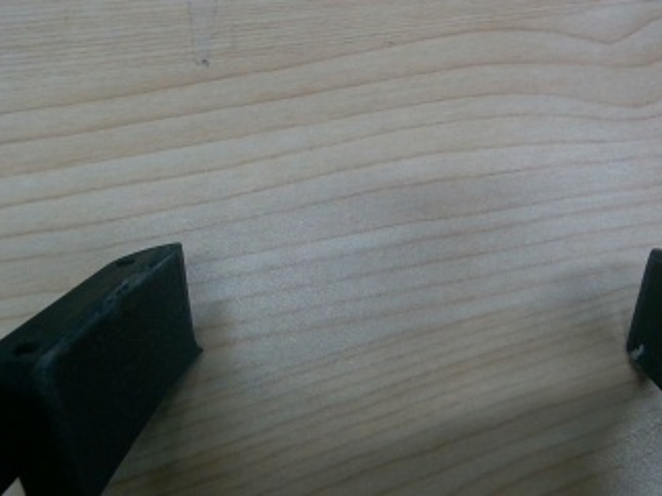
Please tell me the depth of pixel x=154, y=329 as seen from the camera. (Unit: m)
~0.075 metres

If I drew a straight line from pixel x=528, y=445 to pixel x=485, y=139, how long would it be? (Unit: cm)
~7.4 centimetres

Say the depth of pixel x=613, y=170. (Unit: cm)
~10.8 centimetres

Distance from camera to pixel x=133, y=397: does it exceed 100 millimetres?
no

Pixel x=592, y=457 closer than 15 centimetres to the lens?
yes

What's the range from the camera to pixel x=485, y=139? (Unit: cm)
~11.5 centimetres

